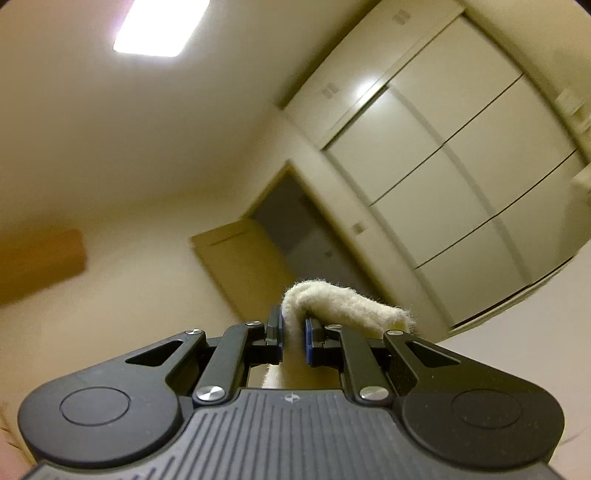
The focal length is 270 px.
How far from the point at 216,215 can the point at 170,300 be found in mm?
938

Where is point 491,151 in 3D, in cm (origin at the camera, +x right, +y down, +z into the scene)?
(119.3, -62.2, 129.5)

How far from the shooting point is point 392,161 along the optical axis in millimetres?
1762

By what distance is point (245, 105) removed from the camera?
1.950m

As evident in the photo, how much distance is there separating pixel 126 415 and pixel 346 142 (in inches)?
83.30

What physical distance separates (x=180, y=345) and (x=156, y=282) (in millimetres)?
2088

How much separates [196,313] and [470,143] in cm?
221.8

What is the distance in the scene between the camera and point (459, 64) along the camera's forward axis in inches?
49.00

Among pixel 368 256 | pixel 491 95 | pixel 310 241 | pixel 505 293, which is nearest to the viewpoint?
pixel 491 95

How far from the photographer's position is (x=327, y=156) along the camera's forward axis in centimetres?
205.6

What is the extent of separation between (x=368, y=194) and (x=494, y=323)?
1302 millimetres

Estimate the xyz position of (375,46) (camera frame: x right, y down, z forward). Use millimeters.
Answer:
(571, -1491, 1529)

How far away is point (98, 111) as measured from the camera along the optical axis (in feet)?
3.882

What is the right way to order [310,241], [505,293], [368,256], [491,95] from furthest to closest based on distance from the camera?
[310,241], [368,256], [505,293], [491,95]

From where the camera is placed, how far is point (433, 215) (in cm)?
168.4

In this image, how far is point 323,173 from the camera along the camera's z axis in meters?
2.086

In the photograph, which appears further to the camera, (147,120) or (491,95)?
(147,120)

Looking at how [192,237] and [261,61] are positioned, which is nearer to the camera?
[261,61]

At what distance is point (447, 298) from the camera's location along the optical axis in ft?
5.890

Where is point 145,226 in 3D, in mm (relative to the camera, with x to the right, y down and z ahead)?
(-1258, -225, 2067)

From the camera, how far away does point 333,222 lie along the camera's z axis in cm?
216.3

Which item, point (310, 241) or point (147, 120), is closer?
point (147, 120)

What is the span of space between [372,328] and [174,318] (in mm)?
1991
